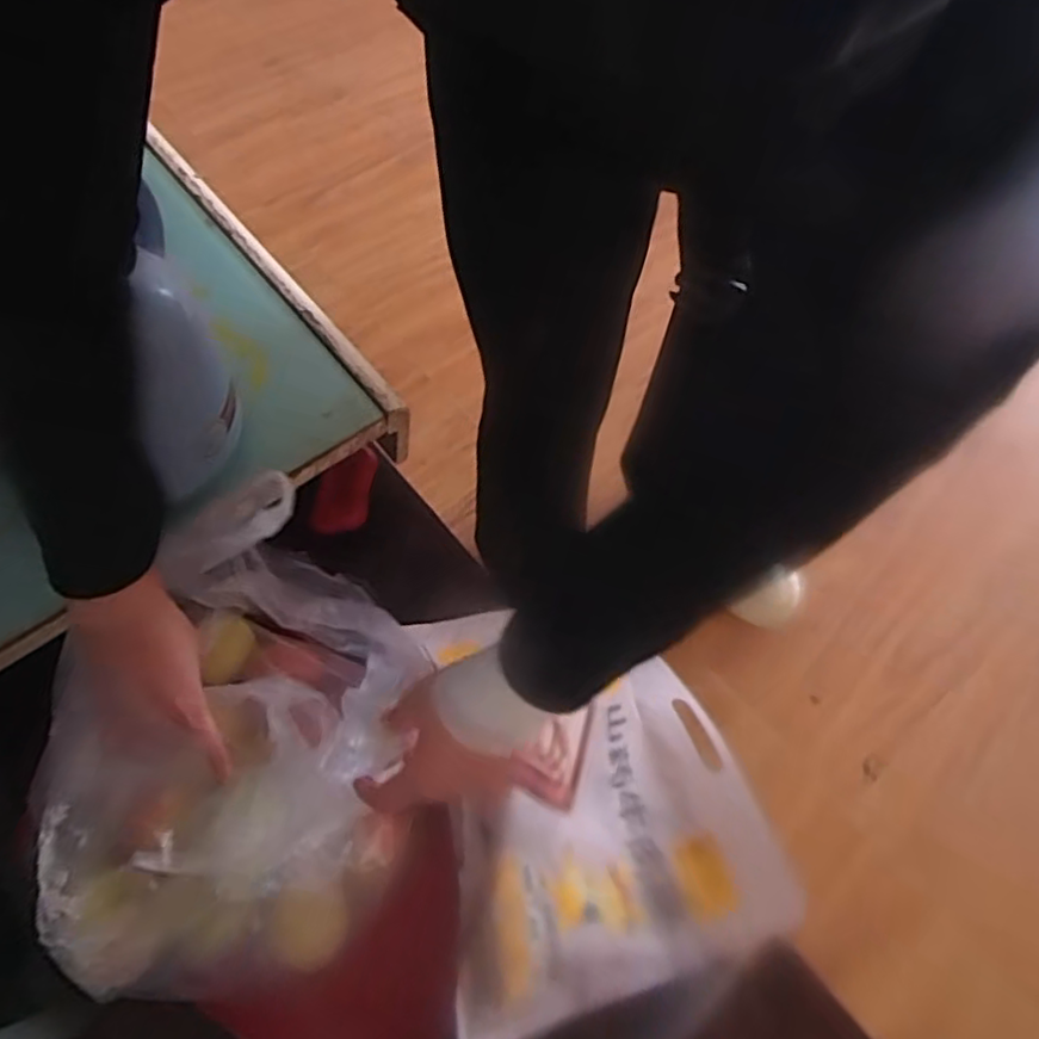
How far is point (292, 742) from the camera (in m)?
0.488
